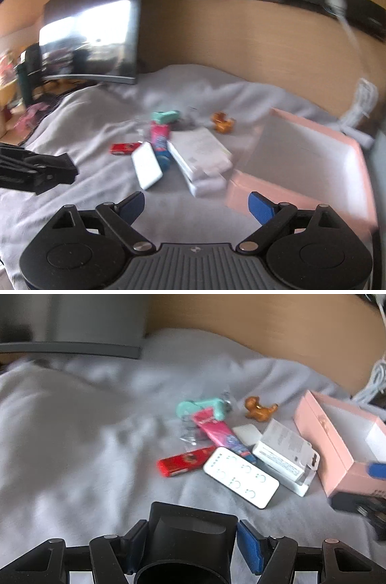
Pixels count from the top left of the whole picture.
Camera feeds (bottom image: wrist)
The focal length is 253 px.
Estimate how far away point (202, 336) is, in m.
0.391
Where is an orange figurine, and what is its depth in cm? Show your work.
Pixel: (260, 407)
Edges: (244, 403), (272, 415)
Size in pixels = √((272 - 244)² + (415 - 403)²) = 30 px
Real size ≈ 5.2 cm
Depth = focal length × real size / size in pixels = 253 × 5.2 / 30 = 43.9 cm
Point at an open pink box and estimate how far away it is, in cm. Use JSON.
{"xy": [355, 447], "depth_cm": 42.3}
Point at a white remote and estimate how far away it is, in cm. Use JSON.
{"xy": [241, 476], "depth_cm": 28.1}
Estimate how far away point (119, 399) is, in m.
0.367
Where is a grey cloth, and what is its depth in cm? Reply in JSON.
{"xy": [57, 444], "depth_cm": 25.6}
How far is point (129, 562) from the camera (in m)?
0.098
